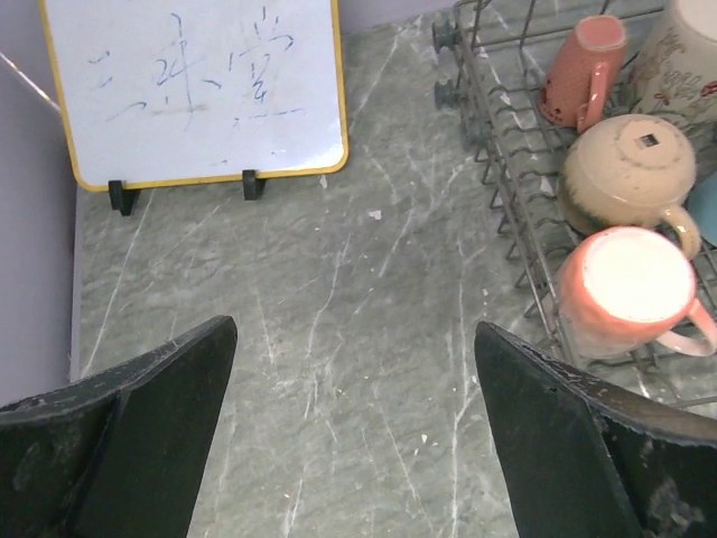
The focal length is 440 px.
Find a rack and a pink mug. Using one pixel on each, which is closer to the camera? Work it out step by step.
Rack: pixel (504, 44), depth ≈ 52.6 cm
Pink mug: pixel (584, 73), depth ≈ 40.7 cm
Comparison: 40.7 < 52.6
Answer: pink mug
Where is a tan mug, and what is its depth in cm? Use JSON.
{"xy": [631, 168], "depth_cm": 34.0}
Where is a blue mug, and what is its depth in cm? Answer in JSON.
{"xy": [702, 198], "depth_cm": 39.4}
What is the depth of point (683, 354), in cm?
37.6
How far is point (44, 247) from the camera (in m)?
0.476
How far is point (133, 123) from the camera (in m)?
0.457
